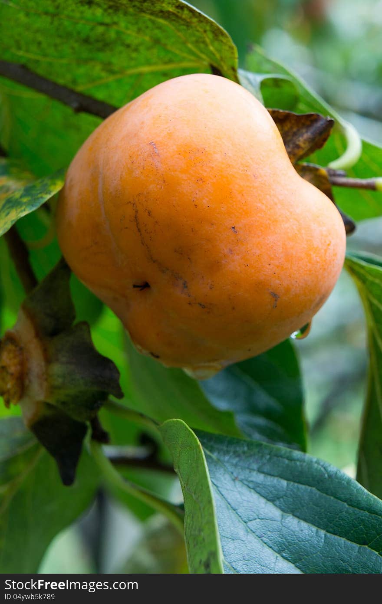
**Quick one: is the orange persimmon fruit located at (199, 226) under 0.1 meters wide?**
Yes

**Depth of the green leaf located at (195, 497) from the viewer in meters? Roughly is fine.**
Approx. 0.22 meters

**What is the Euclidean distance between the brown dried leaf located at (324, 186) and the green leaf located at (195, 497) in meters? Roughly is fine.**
Approx. 0.09 meters

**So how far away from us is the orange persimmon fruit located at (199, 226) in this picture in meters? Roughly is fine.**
Approx. 0.23 meters

